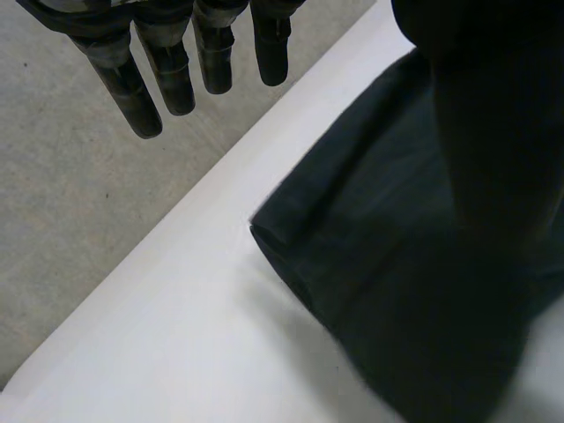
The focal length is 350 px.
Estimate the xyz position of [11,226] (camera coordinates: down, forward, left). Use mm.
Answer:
(20, 551, 435)

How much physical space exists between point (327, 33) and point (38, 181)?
0.64 m

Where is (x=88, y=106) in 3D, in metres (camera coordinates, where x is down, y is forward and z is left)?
(-0.180, 0.571, 0.323)

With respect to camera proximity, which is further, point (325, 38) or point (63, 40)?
point (325, 38)

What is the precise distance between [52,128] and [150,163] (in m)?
0.16

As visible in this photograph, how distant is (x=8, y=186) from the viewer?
1.770ft

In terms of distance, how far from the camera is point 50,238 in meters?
0.58

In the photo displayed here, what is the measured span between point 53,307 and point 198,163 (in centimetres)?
36.2

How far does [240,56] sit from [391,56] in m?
0.33

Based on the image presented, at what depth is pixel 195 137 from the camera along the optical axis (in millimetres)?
663

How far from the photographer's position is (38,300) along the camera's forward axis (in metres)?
0.58

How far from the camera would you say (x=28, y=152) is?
1.785 ft

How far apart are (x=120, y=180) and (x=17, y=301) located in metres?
0.26

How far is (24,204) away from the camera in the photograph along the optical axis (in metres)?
0.55

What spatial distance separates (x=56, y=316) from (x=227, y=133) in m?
0.46

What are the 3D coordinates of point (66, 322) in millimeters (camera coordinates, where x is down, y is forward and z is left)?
(187, 596, 376)

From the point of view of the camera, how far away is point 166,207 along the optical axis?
0.66 m

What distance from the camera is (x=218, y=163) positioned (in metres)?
0.69

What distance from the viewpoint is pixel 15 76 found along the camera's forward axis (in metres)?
0.52

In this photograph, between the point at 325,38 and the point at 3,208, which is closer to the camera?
the point at 3,208
